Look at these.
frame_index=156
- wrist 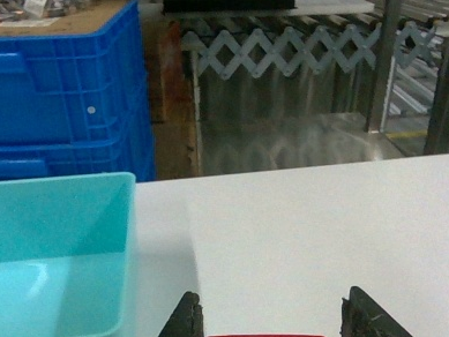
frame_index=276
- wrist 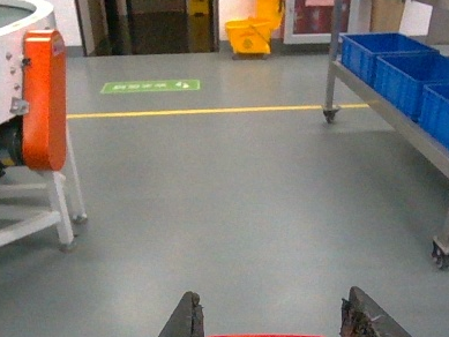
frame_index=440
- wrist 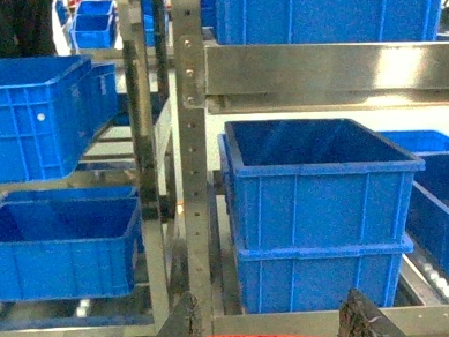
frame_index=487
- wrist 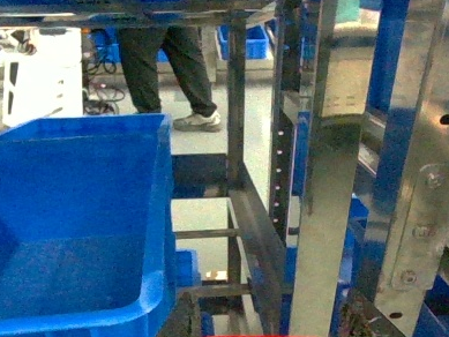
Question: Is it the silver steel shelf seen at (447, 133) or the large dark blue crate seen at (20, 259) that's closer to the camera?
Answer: silver steel shelf

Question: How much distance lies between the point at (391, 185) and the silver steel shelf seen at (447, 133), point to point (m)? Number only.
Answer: 0.060

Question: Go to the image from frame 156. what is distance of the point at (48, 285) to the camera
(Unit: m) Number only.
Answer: 0.481

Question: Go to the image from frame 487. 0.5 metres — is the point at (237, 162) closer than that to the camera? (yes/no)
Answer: No

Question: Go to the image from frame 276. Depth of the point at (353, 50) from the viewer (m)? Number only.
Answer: 2.531

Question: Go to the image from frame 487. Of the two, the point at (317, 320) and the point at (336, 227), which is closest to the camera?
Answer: point at (336, 227)

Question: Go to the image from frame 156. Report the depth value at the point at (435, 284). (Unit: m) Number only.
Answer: 0.496

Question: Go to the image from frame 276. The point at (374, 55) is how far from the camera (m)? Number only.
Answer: 2.280

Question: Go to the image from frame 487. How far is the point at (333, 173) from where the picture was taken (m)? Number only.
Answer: 0.327

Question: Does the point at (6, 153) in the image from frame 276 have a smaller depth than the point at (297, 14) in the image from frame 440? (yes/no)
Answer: No

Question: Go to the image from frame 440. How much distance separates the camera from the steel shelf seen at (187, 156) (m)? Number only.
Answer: 0.902

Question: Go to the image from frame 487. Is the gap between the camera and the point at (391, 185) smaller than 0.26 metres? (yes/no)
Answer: No

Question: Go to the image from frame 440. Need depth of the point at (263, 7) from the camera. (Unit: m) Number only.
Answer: 0.694

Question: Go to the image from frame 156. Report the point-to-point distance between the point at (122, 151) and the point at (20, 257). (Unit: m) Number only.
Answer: 0.280

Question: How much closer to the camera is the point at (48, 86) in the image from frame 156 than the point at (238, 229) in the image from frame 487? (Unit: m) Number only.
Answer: 0.211

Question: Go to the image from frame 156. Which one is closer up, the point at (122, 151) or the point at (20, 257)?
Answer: point at (20, 257)

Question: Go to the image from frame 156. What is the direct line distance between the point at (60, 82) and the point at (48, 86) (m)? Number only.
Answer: 0.018

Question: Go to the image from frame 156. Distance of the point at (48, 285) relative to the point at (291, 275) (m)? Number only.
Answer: 0.263

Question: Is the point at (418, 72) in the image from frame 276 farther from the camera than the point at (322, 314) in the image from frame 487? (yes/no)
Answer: Yes

